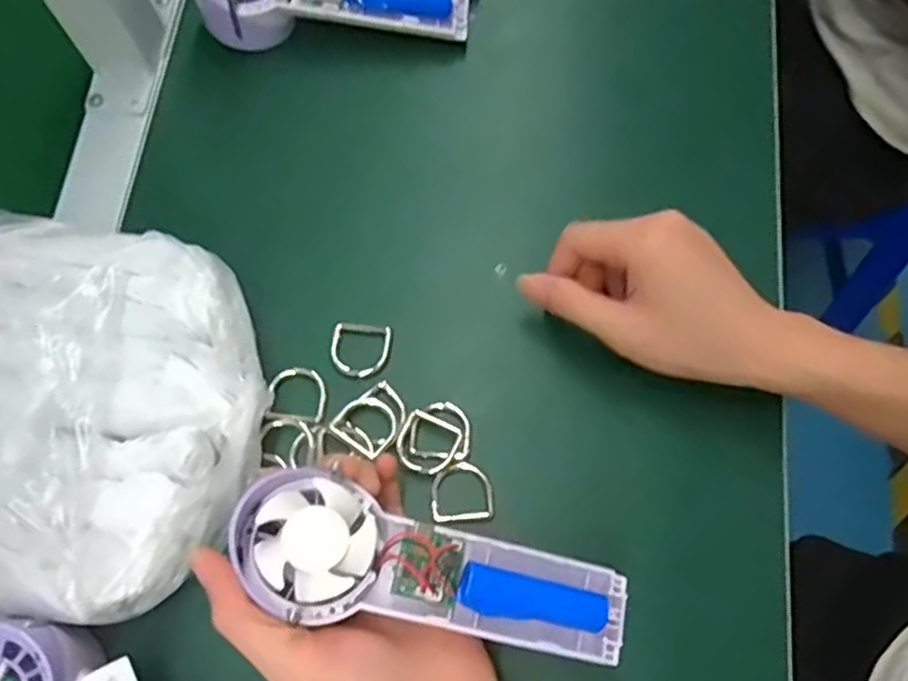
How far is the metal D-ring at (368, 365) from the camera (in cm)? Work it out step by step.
Opposite edges: (328, 350), (392, 350)
Physical span ≈ 3.6 cm
Apparent span = 392 - 328 = 64 px
Focal length ≈ 680 px
Depth = focal length · physical span / apparent span = 680 · 3.6 / 64 = 38.2 cm
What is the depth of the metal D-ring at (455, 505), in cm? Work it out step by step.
Opposite edges: (462, 461), (462, 526)
Physical span ≈ 3.4 cm
Apparent span = 526 - 461 = 65 px
Depth = focal length · physical span / apparent span = 680 · 3.4 / 65 = 35.6 cm
